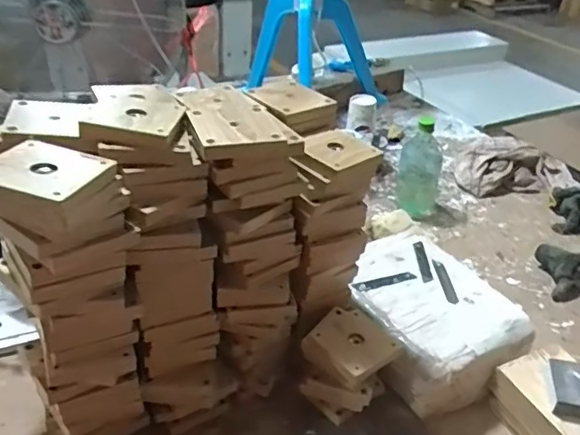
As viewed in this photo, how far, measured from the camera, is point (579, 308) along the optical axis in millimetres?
924

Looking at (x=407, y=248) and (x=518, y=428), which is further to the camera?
(x=407, y=248)

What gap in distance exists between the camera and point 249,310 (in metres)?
0.65

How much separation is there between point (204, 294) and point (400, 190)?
59.5cm

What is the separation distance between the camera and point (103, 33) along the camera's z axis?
3.688 ft

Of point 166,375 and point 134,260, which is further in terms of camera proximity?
point 166,375

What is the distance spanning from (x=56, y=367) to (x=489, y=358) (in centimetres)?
51.8

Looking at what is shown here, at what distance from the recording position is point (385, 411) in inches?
29.19

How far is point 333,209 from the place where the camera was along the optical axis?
2.077ft

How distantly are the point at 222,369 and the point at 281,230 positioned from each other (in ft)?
0.64

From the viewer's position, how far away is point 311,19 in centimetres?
131.0

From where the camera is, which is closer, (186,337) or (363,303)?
(186,337)

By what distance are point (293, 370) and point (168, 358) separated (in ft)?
0.66

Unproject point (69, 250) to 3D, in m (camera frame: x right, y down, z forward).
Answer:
(-0.176, 0.027, 0.451)

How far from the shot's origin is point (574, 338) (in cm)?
87.4

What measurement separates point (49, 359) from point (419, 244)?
572mm

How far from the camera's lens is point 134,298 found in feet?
1.73

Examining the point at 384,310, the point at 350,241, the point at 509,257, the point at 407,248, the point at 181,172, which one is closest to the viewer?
the point at 181,172

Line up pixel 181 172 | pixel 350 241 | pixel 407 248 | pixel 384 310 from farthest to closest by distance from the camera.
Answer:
pixel 407 248
pixel 384 310
pixel 350 241
pixel 181 172

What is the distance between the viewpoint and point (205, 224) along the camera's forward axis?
574 mm

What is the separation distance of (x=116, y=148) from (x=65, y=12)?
668 mm

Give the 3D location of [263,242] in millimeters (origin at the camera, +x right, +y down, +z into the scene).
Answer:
(-29, 27, 613)

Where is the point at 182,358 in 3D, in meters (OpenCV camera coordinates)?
(-0.122, 0.161, 0.639)
